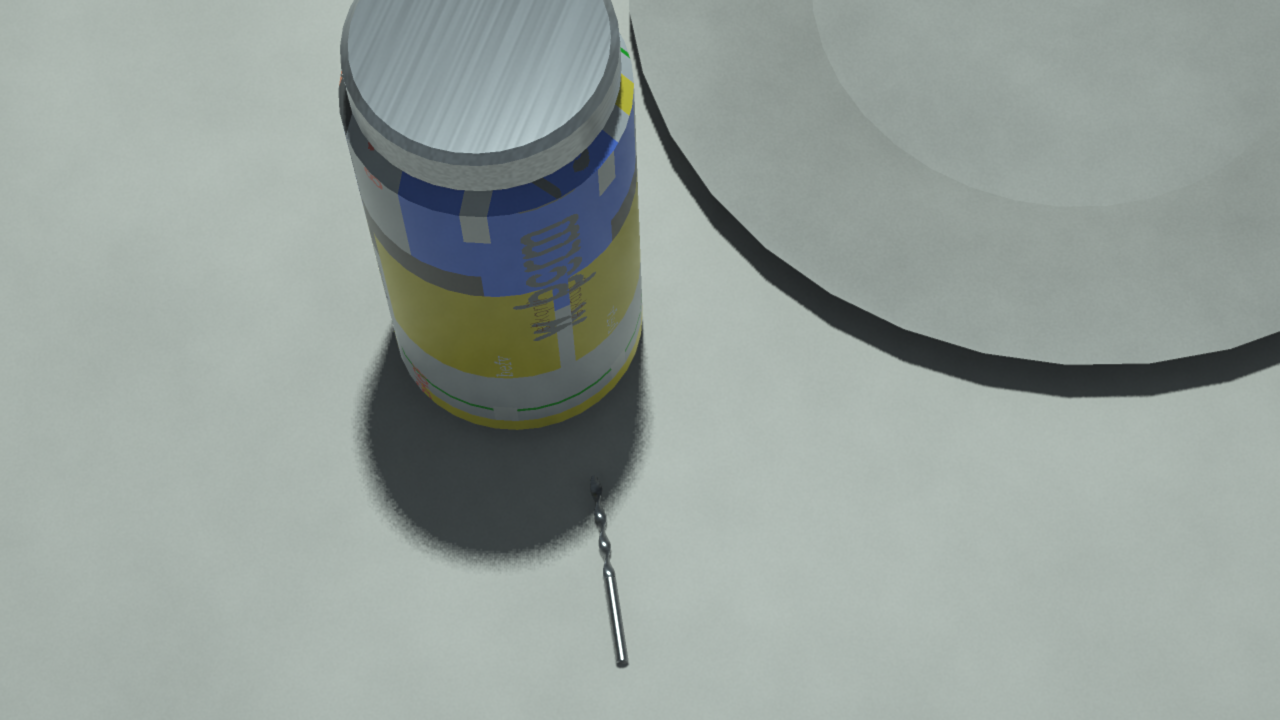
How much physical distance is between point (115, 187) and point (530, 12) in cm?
19.6

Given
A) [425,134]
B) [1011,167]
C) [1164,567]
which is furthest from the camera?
[1011,167]

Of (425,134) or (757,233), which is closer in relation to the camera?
(425,134)

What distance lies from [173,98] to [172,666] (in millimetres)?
172

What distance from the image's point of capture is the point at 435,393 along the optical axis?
63.6 cm

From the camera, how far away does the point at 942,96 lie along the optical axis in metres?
0.684

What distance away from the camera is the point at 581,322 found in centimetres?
59.5

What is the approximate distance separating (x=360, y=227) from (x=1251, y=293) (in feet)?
0.808

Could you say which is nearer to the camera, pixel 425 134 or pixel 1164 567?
pixel 425 134

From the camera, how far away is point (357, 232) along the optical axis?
2.207 ft

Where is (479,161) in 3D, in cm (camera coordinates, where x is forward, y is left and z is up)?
(51.7, 3.5, 4.3)

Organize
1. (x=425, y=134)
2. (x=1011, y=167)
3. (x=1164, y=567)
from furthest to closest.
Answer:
(x=1011, y=167) > (x=1164, y=567) > (x=425, y=134)

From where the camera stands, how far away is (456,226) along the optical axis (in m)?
0.538

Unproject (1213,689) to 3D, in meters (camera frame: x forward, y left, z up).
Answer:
(0.611, -0.147, -0.084)

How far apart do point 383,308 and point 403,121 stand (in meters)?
0.148

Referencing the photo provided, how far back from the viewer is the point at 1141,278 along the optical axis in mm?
650

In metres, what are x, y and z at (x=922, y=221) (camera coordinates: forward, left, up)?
(0.659, -0.078, 0.038)

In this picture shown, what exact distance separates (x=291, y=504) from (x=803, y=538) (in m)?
0.137

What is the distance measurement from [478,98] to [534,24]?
22 millimetres

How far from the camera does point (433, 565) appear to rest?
0.629 m

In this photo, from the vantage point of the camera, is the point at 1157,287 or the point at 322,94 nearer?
the point at 1157,287

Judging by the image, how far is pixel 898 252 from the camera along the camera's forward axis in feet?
2.144

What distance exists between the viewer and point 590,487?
636 millimetres
